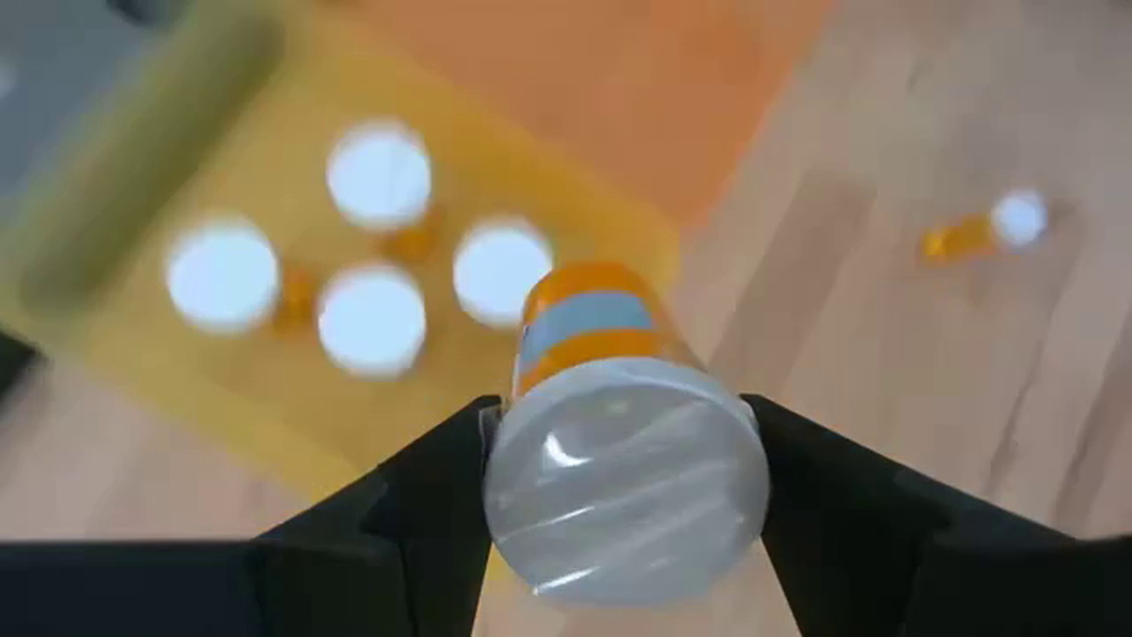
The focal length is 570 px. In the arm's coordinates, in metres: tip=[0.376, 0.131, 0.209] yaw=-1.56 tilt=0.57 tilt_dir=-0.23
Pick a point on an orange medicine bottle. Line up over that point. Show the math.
Orange medicine bottle: pixel (593, 328)
Going straight down, the gripper lands at: (623, 423)
Error right in the image ≈ -0.008 m
Error up in the image ≈ 0.016 m
Image right, in the arm's axes = (cos(yaw), sin(yaw)) = (cos(-1.56), sin(-1.56)) = (0.011, -1.000)
Image up, in the arm's axes = (-sin(yaw), cos(yaw)) = (1.000, 0.011)
Move = error right × image right + error up × image up = -0.008 × (0.011, -1.000) + 0.016 × (1.000, 0.011) = (0.016, 0.008) m
New position = tip + move = (0.376, 0.131) + (0.016, 0.008) = (0.392, 0.139) m
Distance to move = √(0.016² + 0.008²) = 0.018 m
Lined up already (within 0.02 m)? 0.018 < 0.02, so yes
